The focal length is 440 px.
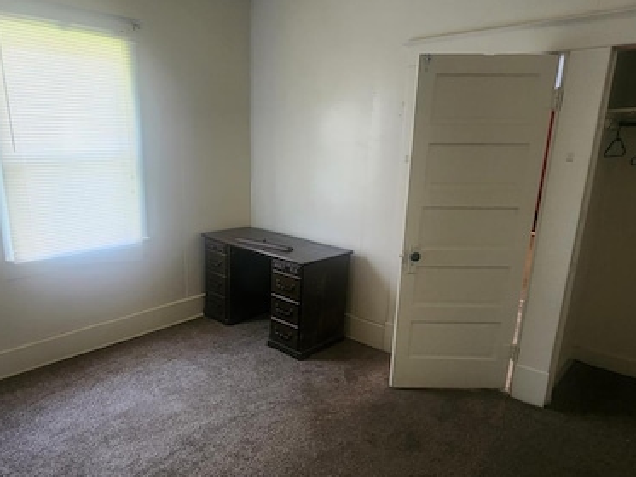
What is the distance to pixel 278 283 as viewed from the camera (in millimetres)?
3348

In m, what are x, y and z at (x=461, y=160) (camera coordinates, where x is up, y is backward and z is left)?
(0.44, -2.73, -0.80)

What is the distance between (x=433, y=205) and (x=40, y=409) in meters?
2.69

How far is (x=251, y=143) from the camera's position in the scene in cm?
414

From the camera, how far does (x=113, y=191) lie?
3156 mm

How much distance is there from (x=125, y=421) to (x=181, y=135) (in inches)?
88.8

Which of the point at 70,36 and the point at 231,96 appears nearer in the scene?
the point at 70,36

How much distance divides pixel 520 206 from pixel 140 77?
2743 mm

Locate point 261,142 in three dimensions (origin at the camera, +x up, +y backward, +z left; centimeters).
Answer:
(87, -407, 55)

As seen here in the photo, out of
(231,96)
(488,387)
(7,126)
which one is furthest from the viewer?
(231,96)

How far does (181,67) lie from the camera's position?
3.49 meters

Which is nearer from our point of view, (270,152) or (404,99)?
(404,99)

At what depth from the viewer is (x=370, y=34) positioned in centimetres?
331

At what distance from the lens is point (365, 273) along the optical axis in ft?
11.7

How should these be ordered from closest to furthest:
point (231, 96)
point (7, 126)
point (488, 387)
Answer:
point (7, 126), point (488, 387), point (231, 96)

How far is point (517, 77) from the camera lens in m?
2.63

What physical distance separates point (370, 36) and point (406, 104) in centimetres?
58

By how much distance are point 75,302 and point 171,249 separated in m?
0.89

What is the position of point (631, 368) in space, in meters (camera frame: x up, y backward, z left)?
(-0.92, -3.33, -2.14)

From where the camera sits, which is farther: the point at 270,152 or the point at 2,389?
the point at 270,152

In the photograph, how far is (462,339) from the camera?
2987 millimetres

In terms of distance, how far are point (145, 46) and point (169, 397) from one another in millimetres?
2533

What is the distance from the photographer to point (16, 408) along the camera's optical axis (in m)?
2.41
